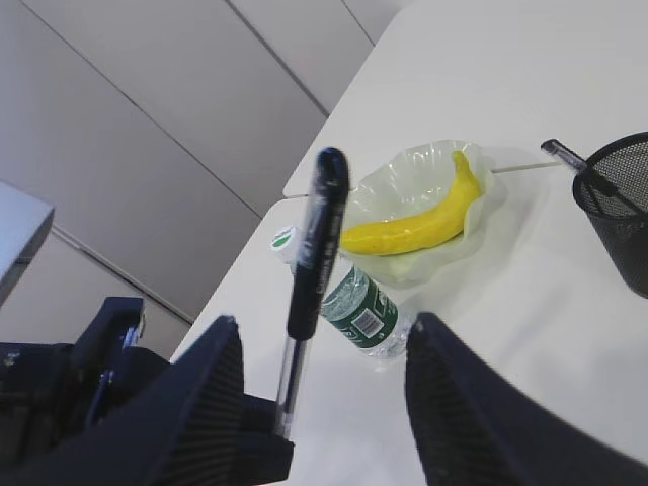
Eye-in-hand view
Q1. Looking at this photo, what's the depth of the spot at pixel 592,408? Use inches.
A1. The camera is 14.3 inches from the spot at pixel 592,408.

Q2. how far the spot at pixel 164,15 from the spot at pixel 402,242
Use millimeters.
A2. It comes to 1104 millimeters.

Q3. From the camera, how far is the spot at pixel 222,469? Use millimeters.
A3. 100 millimeters, roughly.

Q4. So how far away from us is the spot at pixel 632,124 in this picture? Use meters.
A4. 0.516 meters from the camera.

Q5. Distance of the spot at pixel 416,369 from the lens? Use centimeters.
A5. Roughly 10.8 centimeters from the viewpoint.

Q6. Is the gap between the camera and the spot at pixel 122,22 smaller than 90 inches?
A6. Yes.

